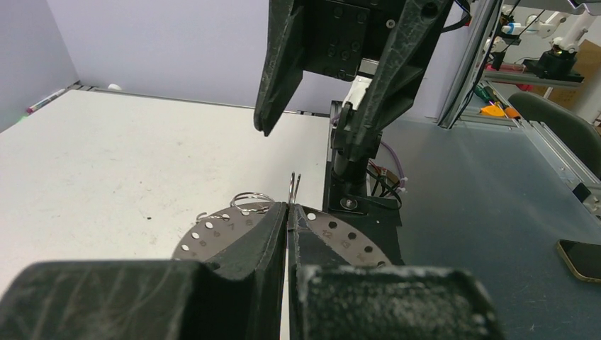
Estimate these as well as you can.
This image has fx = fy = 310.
Input: how far behind the spot at <436, 24>, depth-wise, is the spot at <186, 167>? Answer in a sentence.
Output: Taking the spot at <436, 24> as the reference, the spot at <186, 167> is farther away by 437 millimeters.
Input: How far does the camera sit from the spot at <553, 53>? Answer in a sentence.
Output: In this image, the depth of the spot at <553, 53> is roughly 1118 millimeters.
Input: For the spot at <191, 218> and the spot at <476, 92>, whose distance to the camera is larger? Answer in a sentence.
Output: Measured from the camera, the farther of the spot at <191, 218> and the spot at <476, 92> is the spot at <476, 92>.
Input: What's the distance between the spot at <436, 24> and the spot at <186, 167>? Answer in a sentence.
Output: Measured in 3D, the distance from the spot at <436, 24> to the spot at <186, 167> is 531 millimeters.
Input: Could you check which is nearer to the camera, the spot at <128, 51> or the spot at <473, 168>? Answer in a sentence.
Output: From the camera's viewpoint, the closer of the spot at <128, 51> and the spot at <473, 168> is the spot at <473, 168>.
